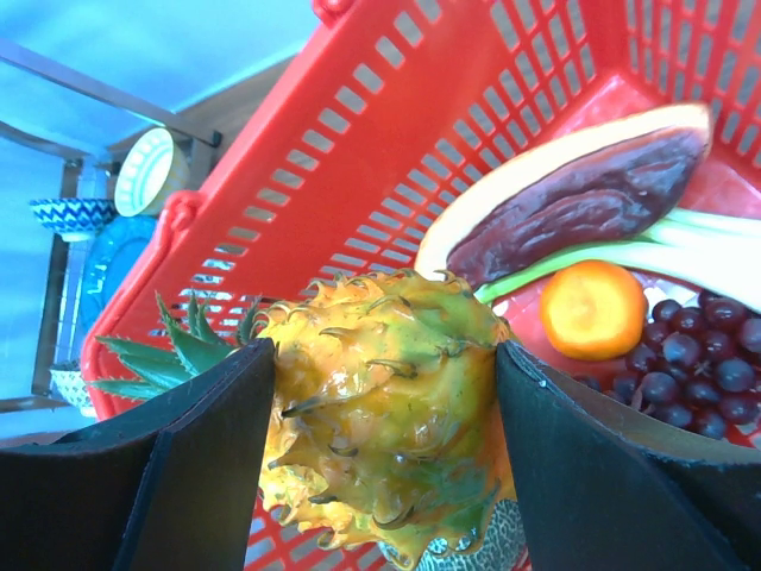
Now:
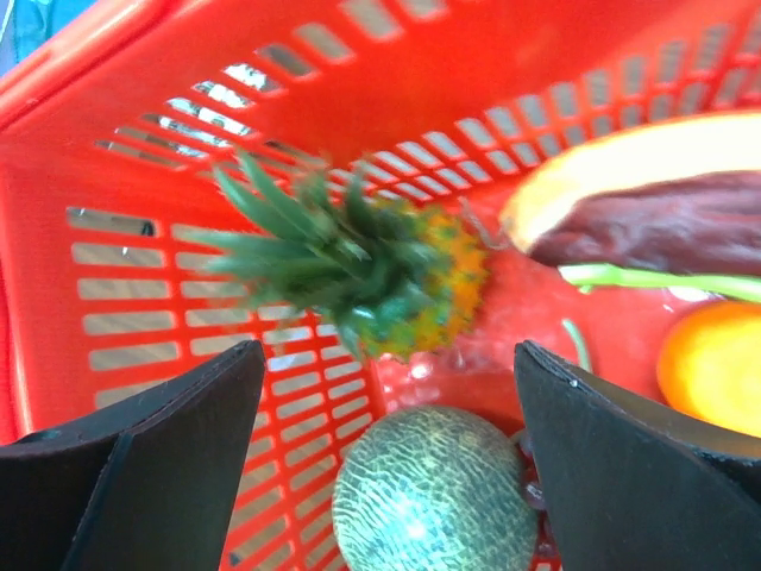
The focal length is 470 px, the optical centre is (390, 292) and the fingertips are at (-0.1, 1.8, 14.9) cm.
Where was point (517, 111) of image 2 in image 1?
[388, 211]
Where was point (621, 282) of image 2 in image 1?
[499, 292]
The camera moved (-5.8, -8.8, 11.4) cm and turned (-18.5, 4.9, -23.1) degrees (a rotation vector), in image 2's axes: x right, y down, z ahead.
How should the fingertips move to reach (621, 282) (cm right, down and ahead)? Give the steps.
Match in image 1: (499, 292)
Lens distortion: small
Corrected for the turn = (499, 292) rotated by (18.5, -4.9, 23.1) degrees = (483, 177)
Shift in x = 483 − 621 = -138 px
Pixels from centre = 483 − 390 = 93 px
Depth = (focal length × move right − pixels from centre × move ahead) / shift = (470 × (-5.8) − 93 × 11.4) / (-138) = (-2726 − 1060.2) / (-138) = -3786.2 / (-138) = 27.4 cm
Right of the camera ≈ 13.7 cm
Down from the camera ≈ -0.6 cm
From the fingertips = (right, down, depth) − fingertips = (13.7, -0.6, 27.4) − (-0.1, 1.8, 14.9) = (13.8, -2.4, 12.5) cm
Between the fingers? no
